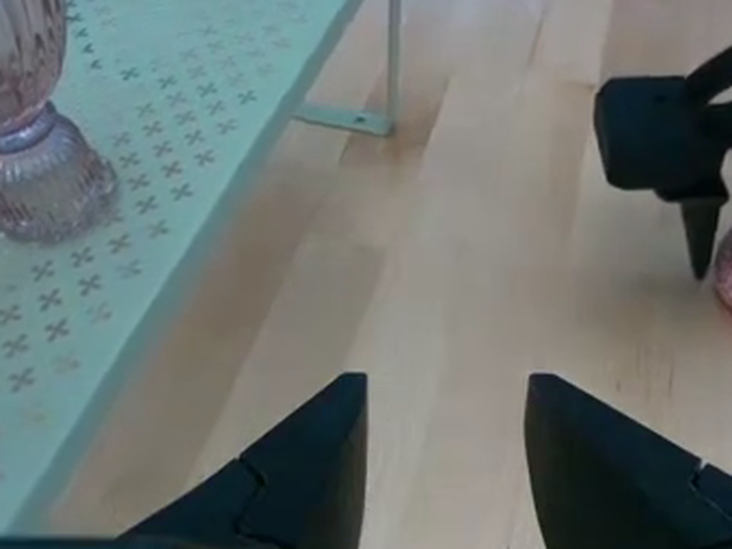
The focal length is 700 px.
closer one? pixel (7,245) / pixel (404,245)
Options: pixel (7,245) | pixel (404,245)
pixel (7,245)
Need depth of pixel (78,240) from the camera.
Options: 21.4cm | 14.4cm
21.4cm
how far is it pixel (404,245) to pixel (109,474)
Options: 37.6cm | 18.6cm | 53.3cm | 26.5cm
18.6cm
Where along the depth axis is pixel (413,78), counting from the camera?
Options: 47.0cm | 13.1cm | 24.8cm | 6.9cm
47.0cm
